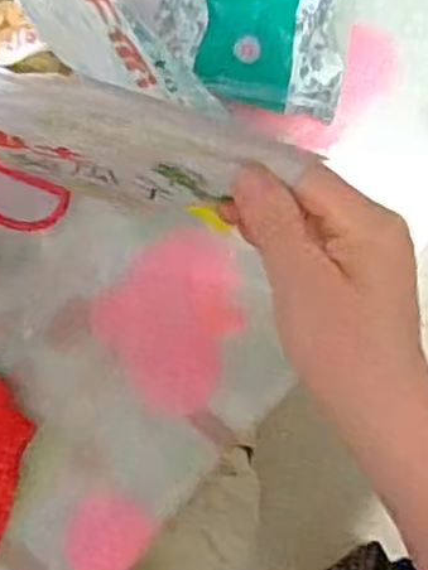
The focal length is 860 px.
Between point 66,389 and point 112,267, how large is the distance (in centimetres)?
9.5

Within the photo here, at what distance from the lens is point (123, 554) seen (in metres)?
0.658

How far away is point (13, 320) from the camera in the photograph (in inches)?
25.14

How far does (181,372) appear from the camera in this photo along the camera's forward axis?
64.3 centimetres

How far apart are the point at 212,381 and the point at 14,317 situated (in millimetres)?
150

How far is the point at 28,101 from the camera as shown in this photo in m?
0.327

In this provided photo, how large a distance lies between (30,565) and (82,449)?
0.294 ft

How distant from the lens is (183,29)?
0.532m

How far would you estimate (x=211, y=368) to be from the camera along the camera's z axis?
2.102 feet

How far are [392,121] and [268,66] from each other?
0.383 feet

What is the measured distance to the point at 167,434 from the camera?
650 millimetres

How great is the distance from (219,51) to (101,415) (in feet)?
0.919

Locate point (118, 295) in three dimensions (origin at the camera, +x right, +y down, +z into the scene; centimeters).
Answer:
(-6.9, 0.7, 63.9)

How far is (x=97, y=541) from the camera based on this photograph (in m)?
0.656

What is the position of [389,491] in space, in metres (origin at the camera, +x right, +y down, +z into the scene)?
(0.067, 0.078, 0.328)

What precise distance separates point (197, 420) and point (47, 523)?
0.131m

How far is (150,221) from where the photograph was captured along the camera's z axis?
627 millimetres

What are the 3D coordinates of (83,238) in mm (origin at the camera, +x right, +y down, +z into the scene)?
(-93, -34, 631)
